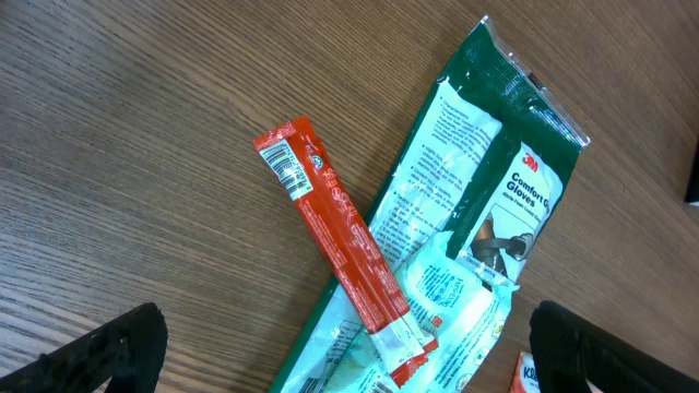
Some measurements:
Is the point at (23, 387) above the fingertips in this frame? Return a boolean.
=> False.
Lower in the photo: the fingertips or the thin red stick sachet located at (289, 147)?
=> In the photo, the fingertips appear lower than the thin red stick sachet located at (289, 147).
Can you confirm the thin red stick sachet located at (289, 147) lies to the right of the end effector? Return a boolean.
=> False
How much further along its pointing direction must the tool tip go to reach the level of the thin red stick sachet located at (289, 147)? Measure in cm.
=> Around 11.2 cm forward.
